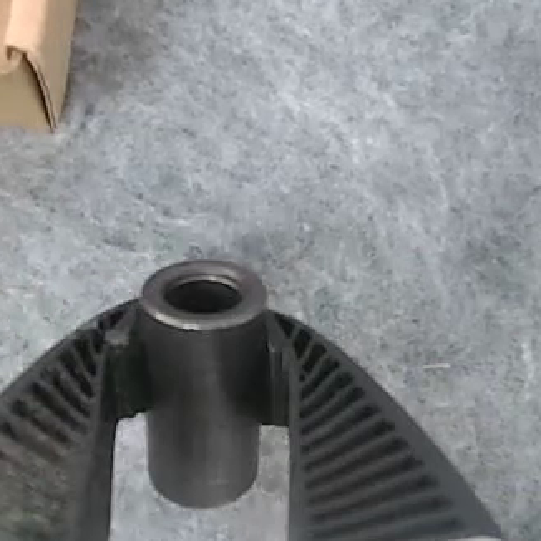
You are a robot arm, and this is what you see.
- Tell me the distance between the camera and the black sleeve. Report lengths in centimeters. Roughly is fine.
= 11
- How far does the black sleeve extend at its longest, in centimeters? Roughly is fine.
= 4
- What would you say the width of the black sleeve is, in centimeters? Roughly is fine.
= 2
